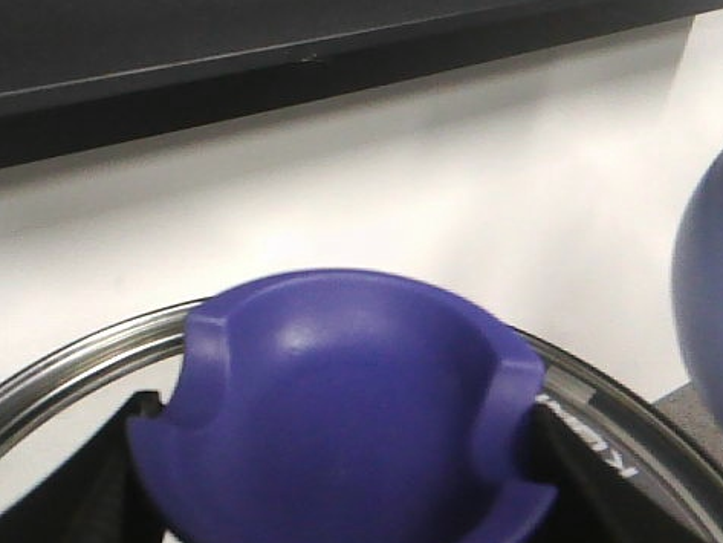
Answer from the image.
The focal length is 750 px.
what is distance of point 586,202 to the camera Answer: Roughly 46.3 cm.
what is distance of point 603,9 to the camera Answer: Roughly 32.5 cm.
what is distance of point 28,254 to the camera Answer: Roughly 28.9 cm.
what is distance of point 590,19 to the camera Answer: Roughly 32.5 cm.
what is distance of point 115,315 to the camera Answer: Roughly 32.0 cm.
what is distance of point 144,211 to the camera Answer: Roughly 30.9 cm.
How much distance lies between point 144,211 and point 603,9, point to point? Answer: Roughly 21.3 cm.
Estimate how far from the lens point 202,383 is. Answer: Roughly 11.0 cm.
